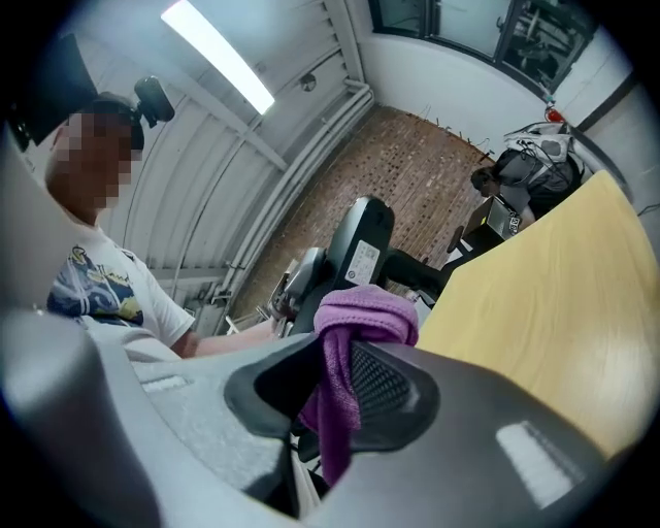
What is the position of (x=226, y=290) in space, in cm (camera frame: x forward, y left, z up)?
(212.0, 164.6, -43.6)

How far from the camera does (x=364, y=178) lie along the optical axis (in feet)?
6.142

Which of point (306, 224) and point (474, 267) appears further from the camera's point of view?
point (306, 224)

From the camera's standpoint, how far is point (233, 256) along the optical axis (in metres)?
2.262

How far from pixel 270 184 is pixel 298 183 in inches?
17.32

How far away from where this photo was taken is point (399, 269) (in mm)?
987

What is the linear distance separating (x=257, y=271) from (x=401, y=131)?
2.998 m

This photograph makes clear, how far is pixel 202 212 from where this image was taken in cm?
146.0

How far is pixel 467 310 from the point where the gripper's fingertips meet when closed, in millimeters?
448

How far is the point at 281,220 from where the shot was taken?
2.199 meters

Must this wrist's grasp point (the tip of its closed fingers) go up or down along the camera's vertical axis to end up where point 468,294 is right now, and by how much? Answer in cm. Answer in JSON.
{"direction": "down", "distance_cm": 4.5}

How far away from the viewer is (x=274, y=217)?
6.564 feet

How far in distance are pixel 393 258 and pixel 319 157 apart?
1809 millimetres

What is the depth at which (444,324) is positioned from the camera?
39.6cm

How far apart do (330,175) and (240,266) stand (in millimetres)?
1814

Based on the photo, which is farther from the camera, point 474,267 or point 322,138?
point 322,138

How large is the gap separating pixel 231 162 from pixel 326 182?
1.217 metres

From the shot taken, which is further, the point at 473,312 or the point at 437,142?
the point at 437,142

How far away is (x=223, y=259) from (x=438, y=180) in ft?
10.677

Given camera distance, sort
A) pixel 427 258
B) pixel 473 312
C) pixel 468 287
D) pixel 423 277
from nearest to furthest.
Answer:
pixel 473 312, pixel 468 287, pixel 423 277, pixel 427 258

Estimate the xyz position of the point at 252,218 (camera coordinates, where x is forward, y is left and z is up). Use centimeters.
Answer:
(212.5, 120.2, 65.6)

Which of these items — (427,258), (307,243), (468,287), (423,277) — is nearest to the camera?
(468,287)

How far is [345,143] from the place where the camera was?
1.952m

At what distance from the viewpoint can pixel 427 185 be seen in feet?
5.390

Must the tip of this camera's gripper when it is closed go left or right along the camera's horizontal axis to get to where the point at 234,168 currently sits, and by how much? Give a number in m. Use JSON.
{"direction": "left", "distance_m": 1.111}

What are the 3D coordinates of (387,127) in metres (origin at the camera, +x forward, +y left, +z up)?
(1.771, -0.785, 1.950)

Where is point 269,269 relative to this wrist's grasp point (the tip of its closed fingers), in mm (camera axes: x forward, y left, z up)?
(2135, 941, -60)
